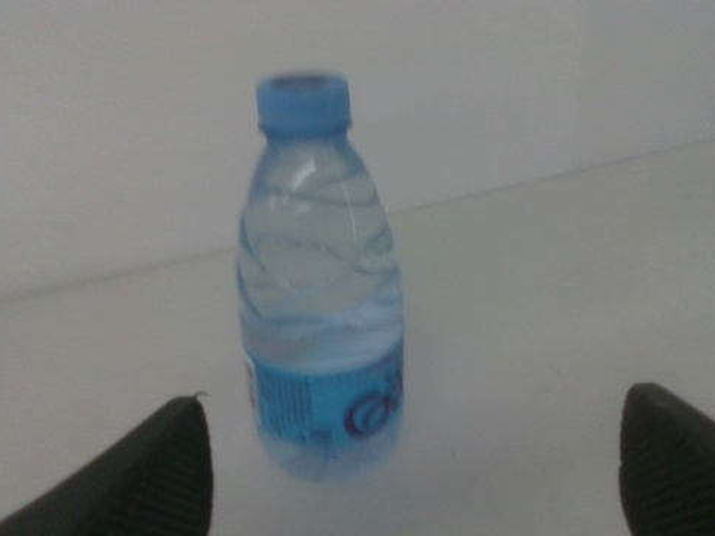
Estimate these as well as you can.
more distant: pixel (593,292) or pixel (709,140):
pixel (709,140)
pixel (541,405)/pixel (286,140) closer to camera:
pixel (286,140)
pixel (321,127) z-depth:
225 mm
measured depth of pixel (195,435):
112 mm
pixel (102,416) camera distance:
332 mm
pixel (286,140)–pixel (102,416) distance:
183 mm
